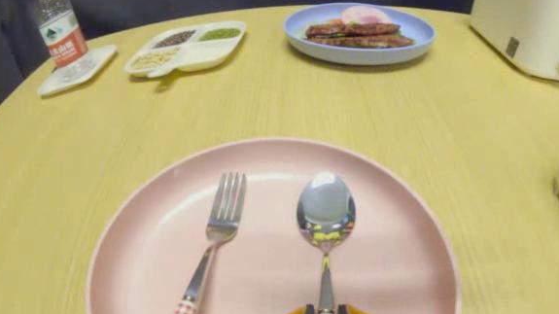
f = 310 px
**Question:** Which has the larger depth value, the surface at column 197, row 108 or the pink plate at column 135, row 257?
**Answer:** surface at column 197, row 108

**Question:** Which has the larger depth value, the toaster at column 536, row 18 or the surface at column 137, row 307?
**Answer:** toaster at column 536, row 18

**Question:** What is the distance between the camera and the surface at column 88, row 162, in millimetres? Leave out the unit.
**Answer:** 271

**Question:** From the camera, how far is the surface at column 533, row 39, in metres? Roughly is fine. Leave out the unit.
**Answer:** 0.28

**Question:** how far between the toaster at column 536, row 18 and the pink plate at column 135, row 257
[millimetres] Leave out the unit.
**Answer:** 505

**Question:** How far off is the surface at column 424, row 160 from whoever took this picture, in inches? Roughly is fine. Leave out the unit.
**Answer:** 9

